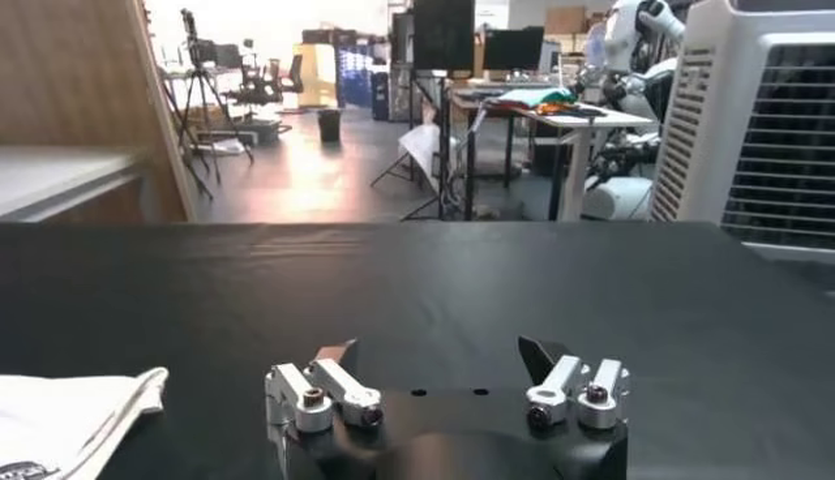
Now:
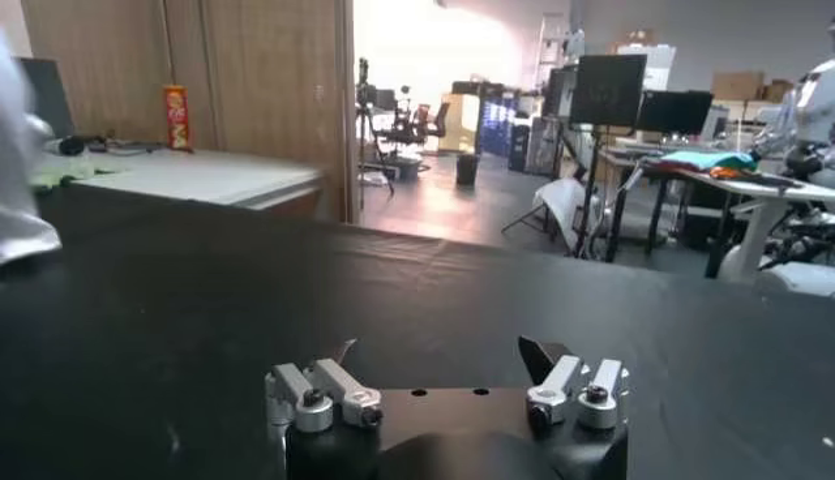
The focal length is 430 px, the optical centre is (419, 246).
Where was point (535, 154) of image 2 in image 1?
[394, 102]
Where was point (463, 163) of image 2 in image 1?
[325, 119]
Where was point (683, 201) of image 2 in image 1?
[531, 132]
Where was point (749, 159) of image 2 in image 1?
[568, 93]
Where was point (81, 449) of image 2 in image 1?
out of view
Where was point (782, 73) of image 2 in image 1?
[598, 7]
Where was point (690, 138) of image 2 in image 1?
[530, 74]
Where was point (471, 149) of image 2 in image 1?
[333, 102]
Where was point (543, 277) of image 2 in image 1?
[357, 248]
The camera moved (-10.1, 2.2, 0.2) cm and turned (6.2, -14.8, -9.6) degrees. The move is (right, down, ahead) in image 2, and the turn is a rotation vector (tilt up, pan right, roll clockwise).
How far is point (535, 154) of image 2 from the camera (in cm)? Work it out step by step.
Match in image 1: (394, 102)
Lens distortion: small
With the camera's turn undone = (394, 102) rotated by (-6.2, 14.8, 9.6) degrees = (526, 156)
Disparity in x = 526 - 535 = -9 px, too small to triangulate
Estimated depth: about 627.7 cm
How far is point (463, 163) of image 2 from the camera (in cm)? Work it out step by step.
Match in image 1: (325, 119)
Lens distortion: small
With the camera's turn undone = (325, 119) rotated by (-6.2, 14.8, 9.6) degrees = (456, 166)
Disparity in x = 456 - 463 = -7 px, too small to triangulate
Estimated depth: about 547.1 cm
